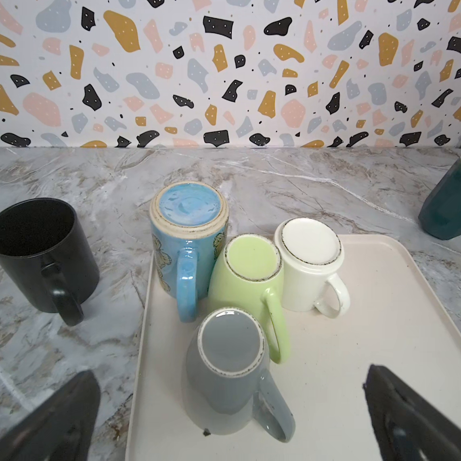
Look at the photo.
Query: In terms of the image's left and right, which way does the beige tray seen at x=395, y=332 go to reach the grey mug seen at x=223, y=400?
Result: Left
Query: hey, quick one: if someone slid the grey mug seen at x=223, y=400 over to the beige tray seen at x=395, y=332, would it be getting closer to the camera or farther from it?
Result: Farther
